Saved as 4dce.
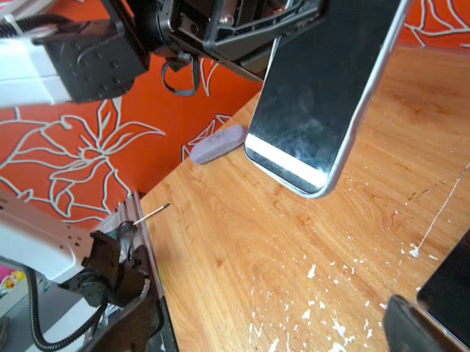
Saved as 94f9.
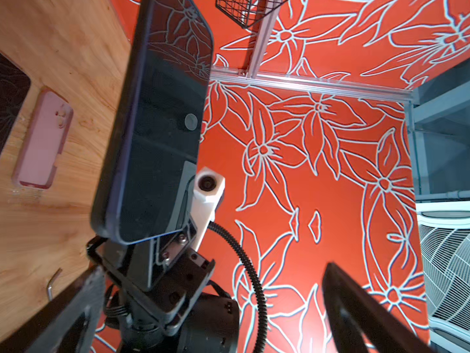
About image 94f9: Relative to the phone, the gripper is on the right.
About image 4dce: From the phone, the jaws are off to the left as seen in the photo.
